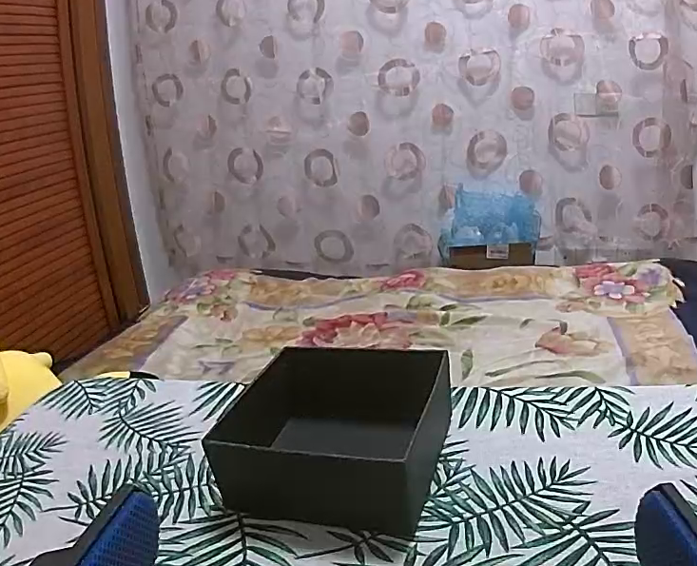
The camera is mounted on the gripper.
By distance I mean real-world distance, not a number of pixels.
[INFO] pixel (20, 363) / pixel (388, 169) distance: 1.67 metres.
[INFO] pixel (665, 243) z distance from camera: 2.02 metres.
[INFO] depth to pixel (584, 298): 1.34 metres.
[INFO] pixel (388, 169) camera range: 2.23 metres.
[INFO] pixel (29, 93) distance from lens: 1.21 metres.
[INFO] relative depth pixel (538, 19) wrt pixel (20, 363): 1.13 metres.
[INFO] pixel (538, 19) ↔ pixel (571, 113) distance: 0.38 metres.
